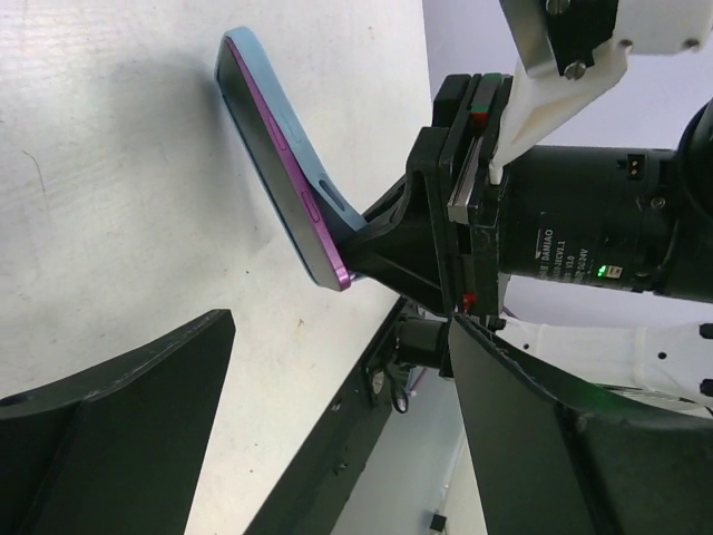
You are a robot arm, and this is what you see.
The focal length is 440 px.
**Question:** How far is the spot at 334,172 to the spot at 544,513 in cm? No need to be exact.
**Answer:** Approximately 37 cm

**Question:** Can you tell how far the spot at 160,161 is from the camera in cm? No need to be exact.
**Answer:** Approximately 25 cm

**Question:** Which one's nearer, the spot at 375,480 or the spot at 334,172?
**Answer:** The spot at 334,172

**Question:** Does the spot at 671,133 lie farther from the camera than the spot at 528,332? (yes/no)
**Answer:** Yes

**Question:** What is the distance between the camera and the spot at 347,163 in cm? No need to be exact.
**Answer:** Approximately 44 cm

**Question:** From where this photo was taken, how far away is the spot at 544,513 in cm? No need to be exact.
**Answer:** Approximately 8 cm

